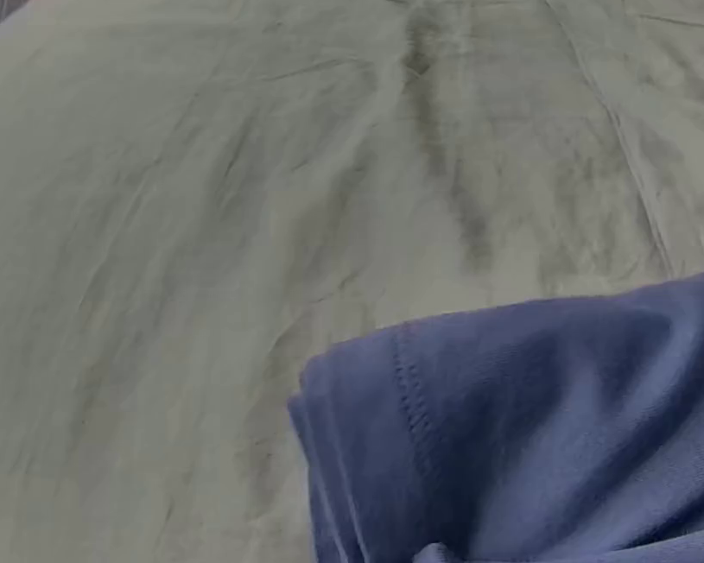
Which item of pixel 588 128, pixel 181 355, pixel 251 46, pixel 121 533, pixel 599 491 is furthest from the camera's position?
pixel 251 46

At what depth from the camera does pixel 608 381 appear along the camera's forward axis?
4.13 inches

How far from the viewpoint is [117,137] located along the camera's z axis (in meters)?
0.245

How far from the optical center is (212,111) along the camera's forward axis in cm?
23.4

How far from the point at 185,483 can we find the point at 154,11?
411 mm

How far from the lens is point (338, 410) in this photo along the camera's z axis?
4.38 inches

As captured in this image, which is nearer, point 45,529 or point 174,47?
point 45,529

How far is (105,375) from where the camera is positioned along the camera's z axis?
0.153 meters

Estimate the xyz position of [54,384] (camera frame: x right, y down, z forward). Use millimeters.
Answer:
(-108, 32, 157)

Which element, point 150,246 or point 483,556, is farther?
point 150,246

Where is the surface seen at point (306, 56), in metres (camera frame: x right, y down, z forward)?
(-0.028, -0.120, 0.249)

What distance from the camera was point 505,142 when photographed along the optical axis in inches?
7.02

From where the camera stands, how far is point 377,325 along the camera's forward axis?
0.141 m

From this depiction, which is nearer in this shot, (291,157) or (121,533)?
(121,533)

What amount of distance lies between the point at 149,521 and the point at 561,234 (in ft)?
0.497

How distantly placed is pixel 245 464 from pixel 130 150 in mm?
178

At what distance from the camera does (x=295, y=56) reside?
252 millimetres

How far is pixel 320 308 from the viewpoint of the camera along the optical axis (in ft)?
0.489

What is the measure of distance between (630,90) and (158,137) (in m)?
0.222

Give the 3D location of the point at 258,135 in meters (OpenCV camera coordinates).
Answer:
(-0.042, -0.064, 0.211)

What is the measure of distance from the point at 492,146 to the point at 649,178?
0.060 m

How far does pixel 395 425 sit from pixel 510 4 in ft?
0.855

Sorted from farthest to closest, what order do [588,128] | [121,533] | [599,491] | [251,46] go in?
[251,46], [588,128], [121,533], [599,491]
